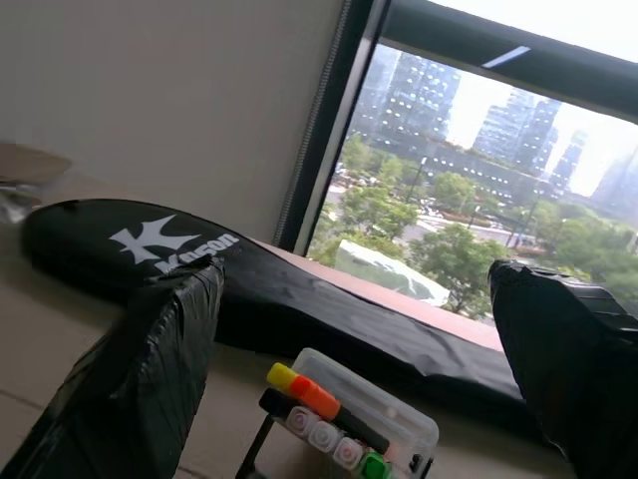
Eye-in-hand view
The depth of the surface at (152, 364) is six centimetres.
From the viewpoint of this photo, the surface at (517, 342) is eight centimetres away.
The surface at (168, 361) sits seven centimetres from the camera.
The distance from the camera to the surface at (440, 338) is forty-two centimetres.
